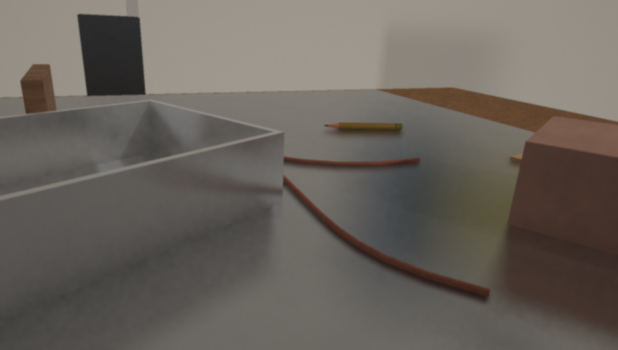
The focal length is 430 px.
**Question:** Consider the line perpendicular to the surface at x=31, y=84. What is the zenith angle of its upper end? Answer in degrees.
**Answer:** 88

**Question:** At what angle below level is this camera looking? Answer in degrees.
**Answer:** 19

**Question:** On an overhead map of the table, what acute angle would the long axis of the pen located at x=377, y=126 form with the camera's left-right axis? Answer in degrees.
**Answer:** 9

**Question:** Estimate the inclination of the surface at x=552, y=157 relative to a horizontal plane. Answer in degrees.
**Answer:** 90

